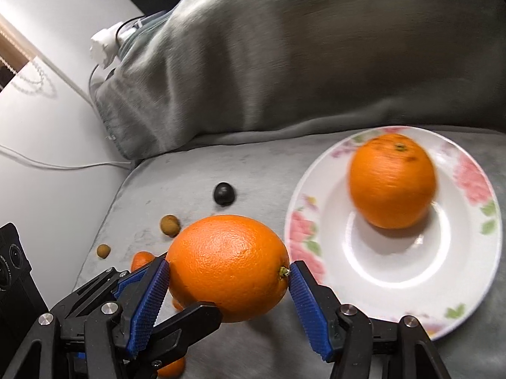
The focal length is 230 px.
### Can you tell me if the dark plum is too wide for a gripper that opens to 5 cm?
nope

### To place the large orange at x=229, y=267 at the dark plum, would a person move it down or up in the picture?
up

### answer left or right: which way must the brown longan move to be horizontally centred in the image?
right

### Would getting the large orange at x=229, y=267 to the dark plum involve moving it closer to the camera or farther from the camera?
farther

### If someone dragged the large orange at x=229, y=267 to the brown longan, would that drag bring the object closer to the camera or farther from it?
farther

